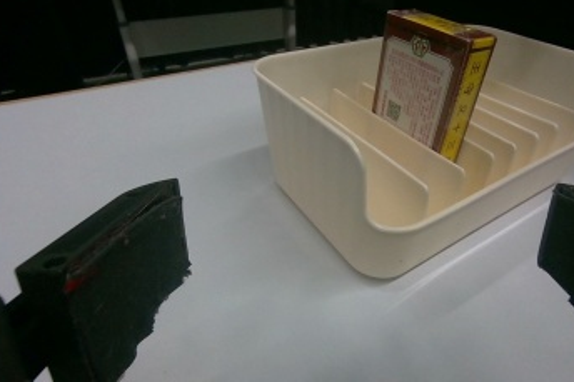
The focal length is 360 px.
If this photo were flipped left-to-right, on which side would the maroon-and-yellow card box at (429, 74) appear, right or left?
left

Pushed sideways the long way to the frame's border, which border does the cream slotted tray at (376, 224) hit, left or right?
left

